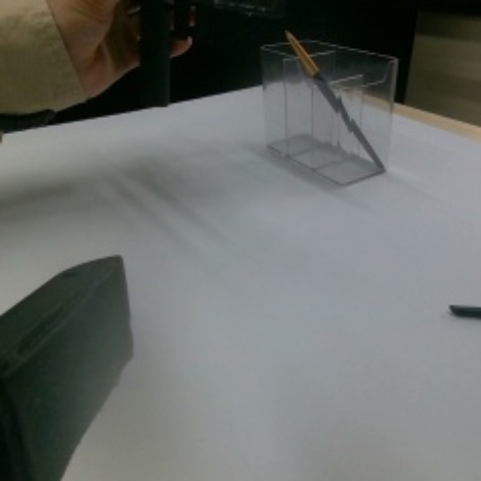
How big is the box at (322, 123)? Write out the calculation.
True span ~ 12.3 cm
Endpoints: (318, 172), (330, 46)
Span in pixels = sqrt((330 - 318)**2 + (172 - 46)**2) = 127 px
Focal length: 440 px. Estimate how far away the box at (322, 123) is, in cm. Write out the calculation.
Distance = focal length * true span / span in pixels = 440 * 12.3 / 127 = 42.6 cm
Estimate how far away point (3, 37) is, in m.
0.302
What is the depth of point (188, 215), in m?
0.350
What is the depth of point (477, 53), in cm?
148.2
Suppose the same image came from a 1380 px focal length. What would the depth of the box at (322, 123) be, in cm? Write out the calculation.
Distance = focal length * true span / span in pixels = 1380 * 12.3 / 127 = 133.7 cm
